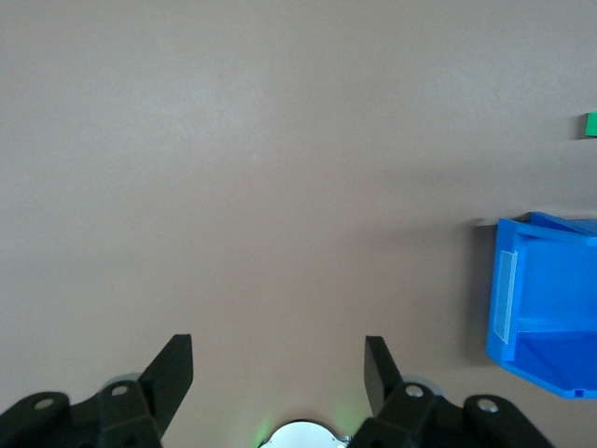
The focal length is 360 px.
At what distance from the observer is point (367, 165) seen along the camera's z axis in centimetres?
56.3

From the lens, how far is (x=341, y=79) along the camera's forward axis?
1.768 ft

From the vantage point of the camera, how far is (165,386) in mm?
125

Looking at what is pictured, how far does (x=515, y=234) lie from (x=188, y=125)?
51.4 cm

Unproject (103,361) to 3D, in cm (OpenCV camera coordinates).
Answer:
(-37.0, 25.0, 67.0)

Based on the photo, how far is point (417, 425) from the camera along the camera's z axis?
9.2cm

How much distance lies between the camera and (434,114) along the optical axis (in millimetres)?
543

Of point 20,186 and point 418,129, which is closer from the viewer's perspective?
point 418,129

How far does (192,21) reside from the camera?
20.91 inches

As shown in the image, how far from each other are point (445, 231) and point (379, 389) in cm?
50.1

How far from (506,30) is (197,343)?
705 mm

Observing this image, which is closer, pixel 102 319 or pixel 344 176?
pixel 344 176

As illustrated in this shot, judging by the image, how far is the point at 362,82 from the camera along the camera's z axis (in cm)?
53.8

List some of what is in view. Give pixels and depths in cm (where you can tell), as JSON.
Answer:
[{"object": "green cube", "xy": [590, 124]}, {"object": "blue bin", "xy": [541, 281], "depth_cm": 59.8}]

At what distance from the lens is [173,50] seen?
1.773 ft

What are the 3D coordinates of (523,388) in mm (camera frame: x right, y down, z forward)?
(395, 286, 637)

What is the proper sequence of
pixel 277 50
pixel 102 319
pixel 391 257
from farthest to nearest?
pixel 102 319 > pixel 391 257 > pixel 277 50

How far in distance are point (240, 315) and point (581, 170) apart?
59.6 centimetres
